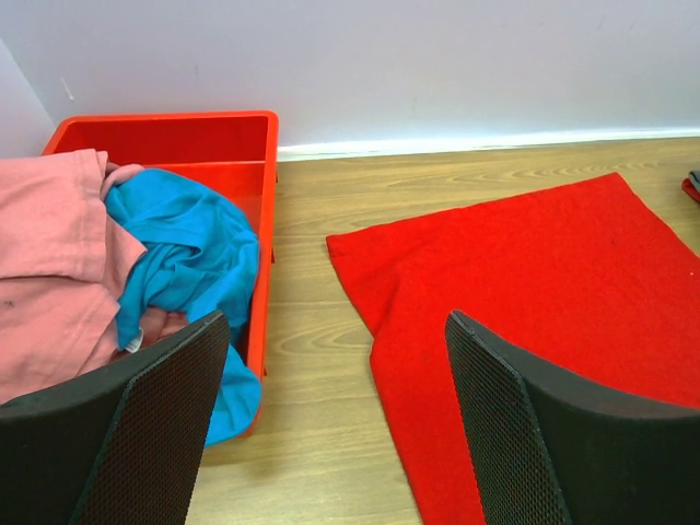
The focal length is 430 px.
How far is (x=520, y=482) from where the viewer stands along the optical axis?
87 mm

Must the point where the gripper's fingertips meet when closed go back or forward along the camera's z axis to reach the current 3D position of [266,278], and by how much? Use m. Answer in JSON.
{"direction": "forward", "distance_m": 0.272}

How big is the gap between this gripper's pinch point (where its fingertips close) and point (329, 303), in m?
0.344

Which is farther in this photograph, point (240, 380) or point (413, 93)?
point (413, 93)

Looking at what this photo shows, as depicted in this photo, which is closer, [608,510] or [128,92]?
[608,510]

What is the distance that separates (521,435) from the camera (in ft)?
0.281

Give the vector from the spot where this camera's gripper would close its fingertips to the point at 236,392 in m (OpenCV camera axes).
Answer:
(-0.086, 0.080, 0.190)

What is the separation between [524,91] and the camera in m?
0.642

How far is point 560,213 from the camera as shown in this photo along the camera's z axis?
0.584 meters

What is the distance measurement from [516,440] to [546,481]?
14mm

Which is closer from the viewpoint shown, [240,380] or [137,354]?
[137,354]

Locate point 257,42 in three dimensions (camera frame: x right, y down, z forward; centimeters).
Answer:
(-12.3, -29.1, 54.8)

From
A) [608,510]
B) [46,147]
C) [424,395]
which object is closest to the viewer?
[608,510]

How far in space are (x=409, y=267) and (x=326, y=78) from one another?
11.57 inches

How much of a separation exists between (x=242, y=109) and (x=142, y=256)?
0.317 meters

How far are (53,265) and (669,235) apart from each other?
701mm

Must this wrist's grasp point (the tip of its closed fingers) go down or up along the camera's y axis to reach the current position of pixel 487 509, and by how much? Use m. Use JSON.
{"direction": "down", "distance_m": 0.043}

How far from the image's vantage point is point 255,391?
1.103 feet

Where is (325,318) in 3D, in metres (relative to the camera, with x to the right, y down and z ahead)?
(-0.031, 0.057, 0.479)

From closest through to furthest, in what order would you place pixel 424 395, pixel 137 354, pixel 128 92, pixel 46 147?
pixel 137 354
pixel 424 395
pixel 46 147
pixel 128 92

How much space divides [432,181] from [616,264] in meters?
0.263

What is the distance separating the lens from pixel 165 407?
0.101 metres

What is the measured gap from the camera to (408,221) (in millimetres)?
570

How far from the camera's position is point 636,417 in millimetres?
57

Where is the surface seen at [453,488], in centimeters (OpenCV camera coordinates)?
(8.9, 19.4, 37.5)

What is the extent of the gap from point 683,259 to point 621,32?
0.323 meters

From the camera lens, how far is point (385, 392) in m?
0.425
